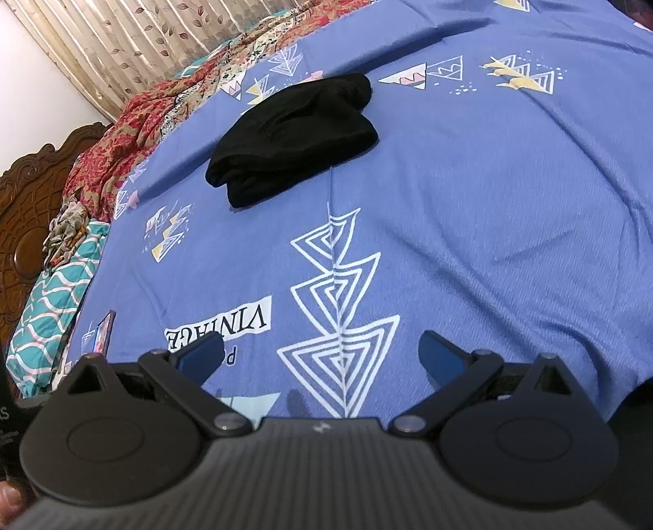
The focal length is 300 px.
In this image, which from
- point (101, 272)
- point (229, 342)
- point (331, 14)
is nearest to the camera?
point (229, 342)

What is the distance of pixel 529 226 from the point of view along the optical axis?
0.573 feet

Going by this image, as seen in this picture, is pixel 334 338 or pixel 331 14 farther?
pixel 331 14

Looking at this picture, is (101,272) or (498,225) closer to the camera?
(498,225)

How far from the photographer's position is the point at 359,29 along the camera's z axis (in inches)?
18.63

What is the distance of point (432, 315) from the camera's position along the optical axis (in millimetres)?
184

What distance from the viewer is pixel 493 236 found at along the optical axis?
18.7cm

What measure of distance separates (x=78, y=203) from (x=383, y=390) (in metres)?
1.096

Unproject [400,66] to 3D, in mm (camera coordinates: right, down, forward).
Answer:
(133, -329, 429)

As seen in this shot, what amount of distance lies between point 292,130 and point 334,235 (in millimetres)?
179

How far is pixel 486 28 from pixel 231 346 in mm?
646

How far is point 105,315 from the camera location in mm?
477

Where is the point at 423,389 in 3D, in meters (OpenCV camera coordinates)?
(0.060, 0.077, 0.162)

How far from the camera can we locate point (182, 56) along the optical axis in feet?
3.463

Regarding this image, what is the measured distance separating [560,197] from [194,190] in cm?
59.9

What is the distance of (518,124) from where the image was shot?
23.0cm

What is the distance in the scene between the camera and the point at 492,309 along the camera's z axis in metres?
0.158

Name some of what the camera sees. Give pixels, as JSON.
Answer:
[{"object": "carved wooden headboard", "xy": [24, 211]}]
